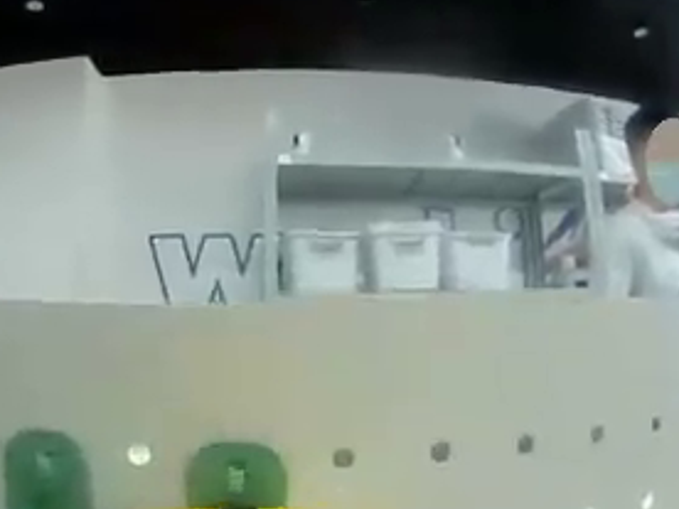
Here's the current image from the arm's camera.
In this picture, how far from the camera is point (599, 102)?
2.61 m
the depth at point (175, 281)?
2.58 m
Point (616, 60) closer than 1.2 m to the lens?
no
what is distance of point (220, 15) to the camera
2.40 m
How far apart, point to point, are point (599, 102) and point (220, 15)?
2.11 m
Need depth of point (316, 97) from the camera.
2.83 m
what depth is point (303, 15) at
2.47 m
Point (303, 15) from point (316, 97), distance?
0.49 m
